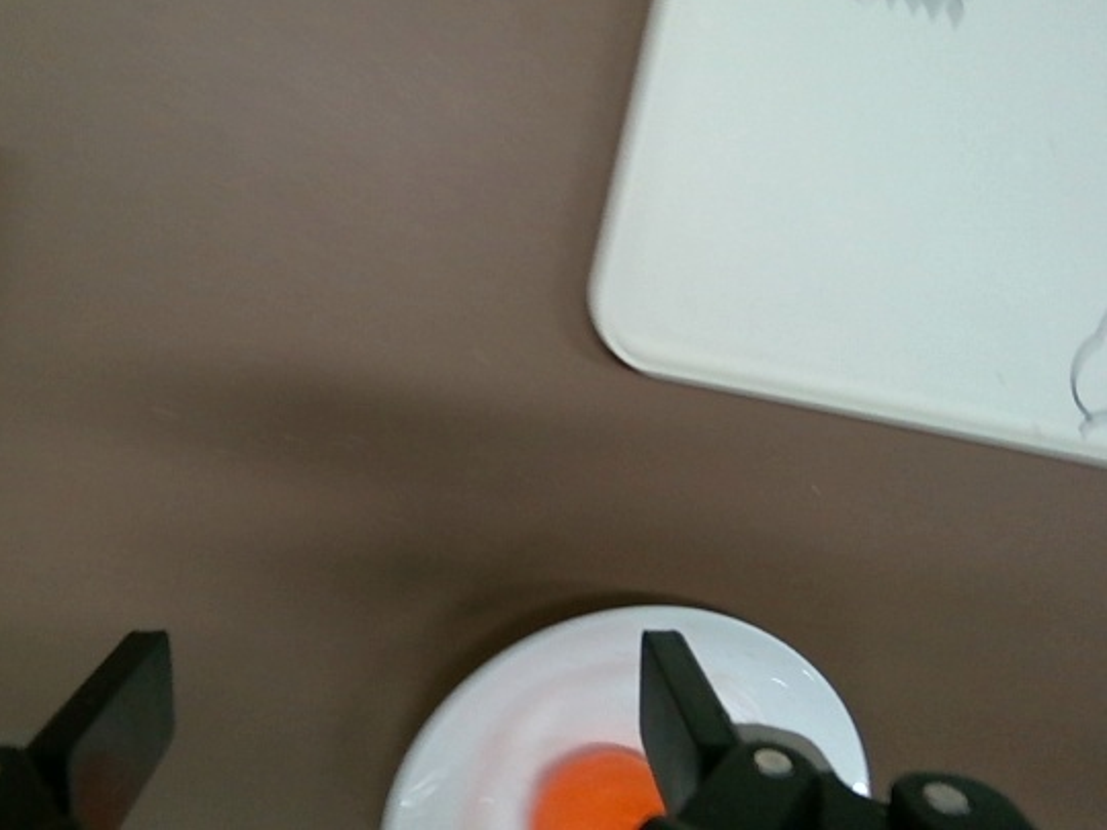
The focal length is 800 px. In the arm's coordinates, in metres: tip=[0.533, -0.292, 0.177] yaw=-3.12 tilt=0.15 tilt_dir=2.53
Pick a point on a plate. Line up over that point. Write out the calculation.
Plate: pixel (495, 763)
Spot straight below the gripper: (383, 417)
Gap right in the image ~ 0.045 m
Gap up in the image ~ -0.165 m
Image right, in the arm's axes = (cos(yaw), sin(yaw)) = (cos(-3.12), sin(-3.12)) = (-1.000, -0.022)
Image up, in the arm's axes = (-sin(yaw), cos(yaw)) = (0.022, -1.000)
Move = gap right * image right + gap up * image up = 0.045 * (-1.000, -0.022) + (-0.165) * (0.022, -1.000) = (-0.049, 0.164) m
Goal = tip + move = (0.533, -0.292) + (-0.049, 0.164) = (0.484, -0.128) m
Length of the move = sqrt((-0.049)**2 + 0.164**2) = 0.171 m
Lined up before the move (within 0.02 m)? 0.171 >= 0.02, so no
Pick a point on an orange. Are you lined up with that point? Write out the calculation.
Orange: pixel (591, 796)
Spot straight below the gripper: (383, 417)
Gap right in the image ~ 0.087 m
Gap up in the image ~ -0.177 m
Image right, in the arm's axes = (cos(yaw), sin(yaw)) = (cos(-3.12), sin(-3.12)) = (-1.000, -0.022)
Image up, in the arm's axes = (-sin(yaw), cos(yaw)) = (0.022, -1.000)
Move = gap right * image right + gap up * image up = 0.087 * (-1.000, -0.022) + (-0.177) * (0.022, -1.000) = (-0.091, 0.175) m
Goal = tip + move = (0.533, -0.292) + (-0.091, 0.175) = (0.442, -0.117) m
Length of the move = sqrt((-0.091)**2 + 0.175**2) = 0.197 m
Lined up (within 0.02 m)? 0.197 >= 0.02, so no
